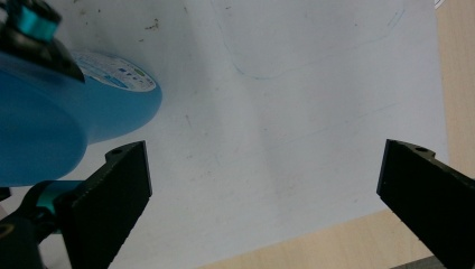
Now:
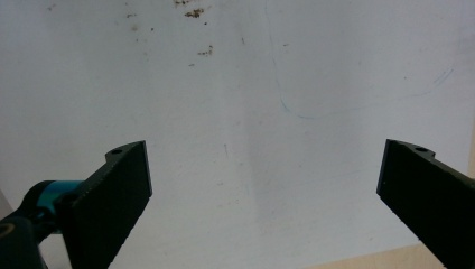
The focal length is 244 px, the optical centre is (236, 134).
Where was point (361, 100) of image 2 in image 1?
[315, 53]
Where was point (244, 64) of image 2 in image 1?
[191, 32]
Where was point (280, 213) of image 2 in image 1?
[255, 181]
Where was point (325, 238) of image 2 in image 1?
[307, 204]
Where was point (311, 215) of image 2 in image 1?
[288, 181]
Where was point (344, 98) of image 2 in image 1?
[297, 53]
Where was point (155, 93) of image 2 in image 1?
hidden
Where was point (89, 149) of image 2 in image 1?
hidden
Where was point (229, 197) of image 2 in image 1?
[200, 170]
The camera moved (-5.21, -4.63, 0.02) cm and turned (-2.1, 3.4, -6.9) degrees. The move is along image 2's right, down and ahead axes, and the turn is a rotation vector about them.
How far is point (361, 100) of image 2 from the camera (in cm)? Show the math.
In image 1: (315, 53)
Lens distortion: small
Corrected for the turn = (315, 53) rotated by (2.1, -3.4, 6.9) degrees = (310, 54)
Parallax in x = 310 - 361 = -51 px
Pixels from centre = 310 - 236 = 74 px
Depth = (focal length * move right - pixels from centre * move ahead) / parallax = (244 * (-5.21) - 74 * 0.02) / (-51) = (-1271.24 - 1.48) / (-51) = -1272.72 / (-51) = 25.0 cm
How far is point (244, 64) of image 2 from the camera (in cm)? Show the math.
In image 1: (191, 32)
Lens distortion: small
Corrected for the turn = (191, 32) rotated by (2.1, -3.4, 6.9) degrees = (189, 14)
Parallax in x = 189 - 244 = -55 px
Pixels from centre = 189 - 236 = -47 px
Depth = (focal length * move right - pixels from centre * move ahead) / parallax = (244 * (-5.21) - (-47) * 0.02) / (-55) = (-1271.24 - (-0.94)) / (-55) = -1270.3 / (-55) = 23.1 cm
